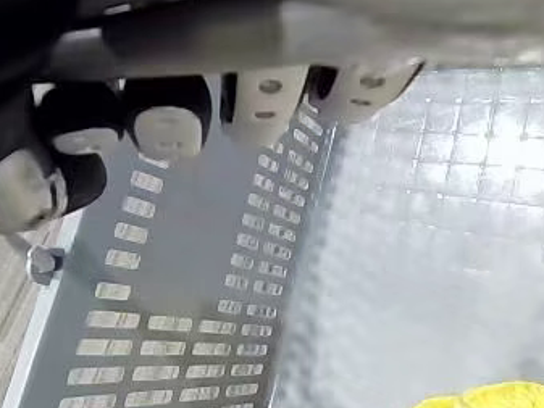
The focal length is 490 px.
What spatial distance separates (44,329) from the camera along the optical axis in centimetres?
20.0

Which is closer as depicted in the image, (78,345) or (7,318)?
(78,345)

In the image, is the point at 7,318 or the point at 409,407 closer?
the point at 409,407

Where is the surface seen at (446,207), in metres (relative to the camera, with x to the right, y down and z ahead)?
(0.105, 0.001, 0.336)

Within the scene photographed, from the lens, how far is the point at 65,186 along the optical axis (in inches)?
3.76

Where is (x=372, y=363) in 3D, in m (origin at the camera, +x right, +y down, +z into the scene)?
(0.059, 0.098, 0.333)

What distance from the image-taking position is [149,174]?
221 millimetres

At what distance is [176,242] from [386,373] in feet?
0.532

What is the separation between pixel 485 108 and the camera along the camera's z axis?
0.339m

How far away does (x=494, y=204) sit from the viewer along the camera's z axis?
32.4 centimetres

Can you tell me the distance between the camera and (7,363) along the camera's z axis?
1.046 meters

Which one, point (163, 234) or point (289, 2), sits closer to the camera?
point (289, 2)

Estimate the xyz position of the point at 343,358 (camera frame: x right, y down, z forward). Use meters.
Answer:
(0.043, 0.099, 0.341)

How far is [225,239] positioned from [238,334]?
5.9 cm

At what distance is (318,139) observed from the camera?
347 mm

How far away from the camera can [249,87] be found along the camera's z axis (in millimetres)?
88

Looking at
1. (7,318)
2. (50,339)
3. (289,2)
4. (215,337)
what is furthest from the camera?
(7,318)

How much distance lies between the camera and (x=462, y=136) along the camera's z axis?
34.1cm

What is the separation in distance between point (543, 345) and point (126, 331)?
21.7cm

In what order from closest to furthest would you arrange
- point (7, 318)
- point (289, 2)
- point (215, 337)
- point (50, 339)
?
point (289, 2), point (50, 339), point (215, 337), point (7, 318)

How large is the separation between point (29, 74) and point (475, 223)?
305mm

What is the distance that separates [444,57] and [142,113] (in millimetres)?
53

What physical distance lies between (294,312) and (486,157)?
0.498 ft
